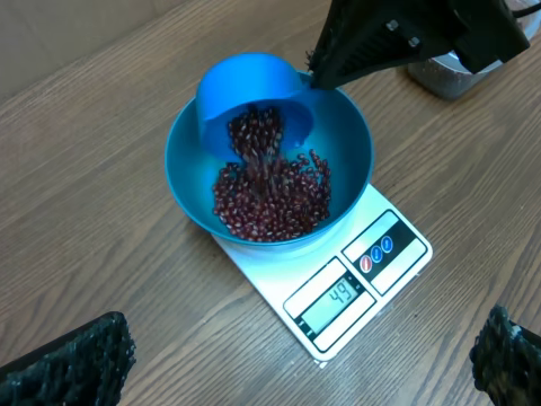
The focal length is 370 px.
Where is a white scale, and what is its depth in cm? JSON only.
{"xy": [327, 282], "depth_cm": 33.2}
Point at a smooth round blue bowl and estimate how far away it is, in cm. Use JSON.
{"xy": [339, 137], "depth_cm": 35.0}
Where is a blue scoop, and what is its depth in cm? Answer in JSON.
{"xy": [253, 78], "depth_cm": 23.7}
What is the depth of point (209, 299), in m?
0.342
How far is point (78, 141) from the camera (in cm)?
41.6
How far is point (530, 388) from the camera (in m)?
0.077
